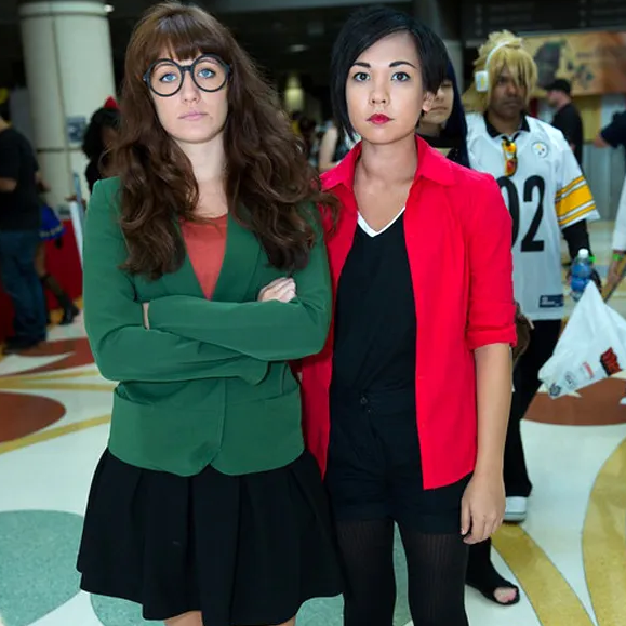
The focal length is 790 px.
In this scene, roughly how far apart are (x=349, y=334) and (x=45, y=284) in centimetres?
606

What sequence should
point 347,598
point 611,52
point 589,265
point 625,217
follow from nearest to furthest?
point 347,598, point 589,265, point 625,217, point 611,52

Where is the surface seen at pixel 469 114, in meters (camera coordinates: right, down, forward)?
(0.57, -0.72, 2.86)

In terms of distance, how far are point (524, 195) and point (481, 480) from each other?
1.47 m

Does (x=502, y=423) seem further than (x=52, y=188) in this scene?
No

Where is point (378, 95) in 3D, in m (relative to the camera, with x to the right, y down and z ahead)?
(0.12, -0.39, 1.42)

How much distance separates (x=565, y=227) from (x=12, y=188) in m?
4.24

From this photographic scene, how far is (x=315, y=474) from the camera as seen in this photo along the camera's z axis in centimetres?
153

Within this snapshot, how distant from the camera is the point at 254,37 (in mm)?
15757

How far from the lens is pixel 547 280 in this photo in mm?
2822

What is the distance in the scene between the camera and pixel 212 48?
4.72 ft

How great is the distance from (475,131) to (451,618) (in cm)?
175

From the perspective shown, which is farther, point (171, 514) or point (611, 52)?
point (611, 52)

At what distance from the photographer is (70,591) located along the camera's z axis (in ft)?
8.55

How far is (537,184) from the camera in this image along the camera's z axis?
2.72 metres

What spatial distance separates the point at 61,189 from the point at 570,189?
7.20 m

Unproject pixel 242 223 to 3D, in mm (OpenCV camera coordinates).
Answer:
(-129, -164, 1451)

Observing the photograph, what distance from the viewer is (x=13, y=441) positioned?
4080mm

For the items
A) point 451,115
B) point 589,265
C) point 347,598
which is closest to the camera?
point 347,598

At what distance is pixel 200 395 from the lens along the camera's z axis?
1.42 m

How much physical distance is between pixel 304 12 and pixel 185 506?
12.8 m

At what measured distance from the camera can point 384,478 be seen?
1556 millimetres

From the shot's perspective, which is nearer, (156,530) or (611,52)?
(156,530)
